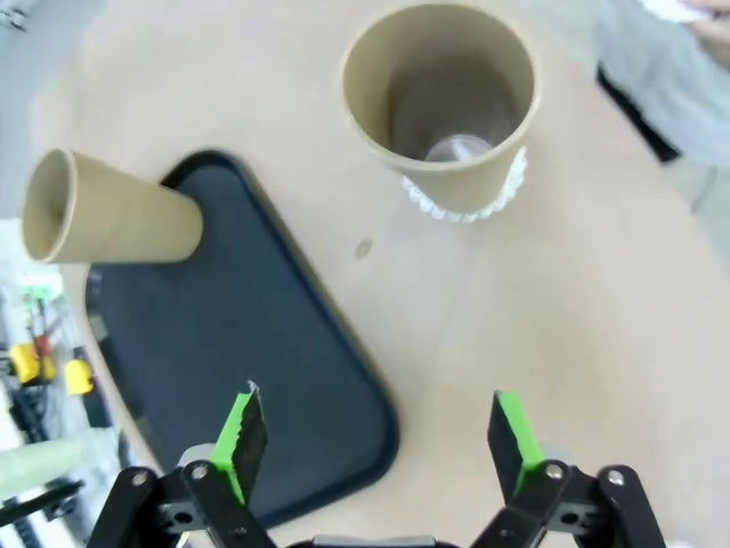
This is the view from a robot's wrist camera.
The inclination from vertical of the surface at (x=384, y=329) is 90°.
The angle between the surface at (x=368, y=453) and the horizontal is 1°.
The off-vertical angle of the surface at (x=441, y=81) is 1°.
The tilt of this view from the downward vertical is 16°.
